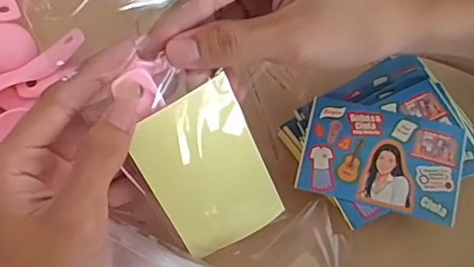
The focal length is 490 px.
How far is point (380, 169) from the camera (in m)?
0.289
